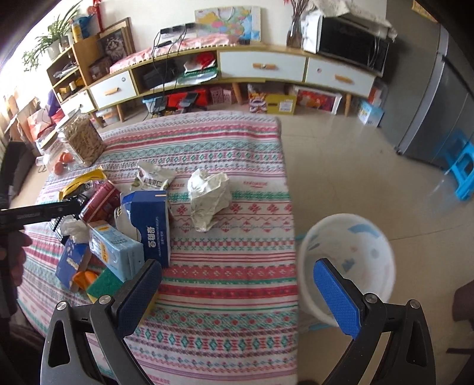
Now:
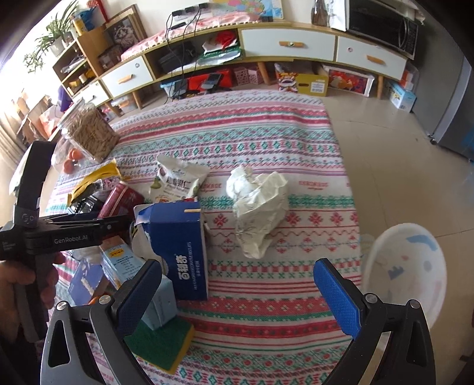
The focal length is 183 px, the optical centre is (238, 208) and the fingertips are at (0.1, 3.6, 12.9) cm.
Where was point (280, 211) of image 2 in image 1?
[222, 199]
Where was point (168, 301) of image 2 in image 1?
[138, 261]
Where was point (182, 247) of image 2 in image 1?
[152, 221]
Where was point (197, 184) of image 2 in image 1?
[166, 183]
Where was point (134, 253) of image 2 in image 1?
[117, 229]
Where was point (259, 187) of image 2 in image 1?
[207, 181]
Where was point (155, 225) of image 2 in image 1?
[135, 204]
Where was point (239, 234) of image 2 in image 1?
[193, 215]
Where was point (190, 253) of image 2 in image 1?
[157, 225]
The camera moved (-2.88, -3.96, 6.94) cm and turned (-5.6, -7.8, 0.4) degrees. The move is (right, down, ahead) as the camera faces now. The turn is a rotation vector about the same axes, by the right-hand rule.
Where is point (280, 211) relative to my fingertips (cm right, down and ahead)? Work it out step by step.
Match in image 1: (222, 199)
Lens distortion: small
Without the rotation = (222, 199) rotated by (5.6, 7.8, -0.4) degrees = (247, 181)
Parallax in x = 247 − 280 = -33 px
Pixels from centre = 247 − 238 = 9 px
Depth = (focal length × move right − pixels from centre × move ahead) / parallax = (183 × (-2.88) − 9 × 6.94) / (-33) = (-527.04 − 62.46) / (-33) = -589.5 / (-33) = 17.9 cm
Right of the camera = (x − centre x) × depth / focal length = (280 − 238) × 17.9 / 183 = 4.1 cm
Down from the camera = (y − centre y) × depth / focal length = (211 − 208) × 17.9 / 183 = 0.3 cm
From the fingertips = (right, down, depth) − fingertips = (4.1, 0.3, 17.9) − (0.1, 3.6, 12.9) = (4.0, -3.3, 5.0) cm
Would the fingertips close on that exact spot? no
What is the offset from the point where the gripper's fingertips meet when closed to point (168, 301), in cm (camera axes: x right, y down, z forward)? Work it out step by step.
Match in image 1: (138, 261)
Lens distortion: too large to triangulate
Depth ≈ 13.9 cm
Right of the camera ≈ -6.3 cm
Down from the camera ≈ 8.3 cm
From the fingertips = (right, down, depth) − fingertips = (-6.3, 8.3, 13.9) − (0.1, 3.6, 12.9) = (-6.4, 4.7, 1.0) cm
Would the fingertips close on that exact spot? no
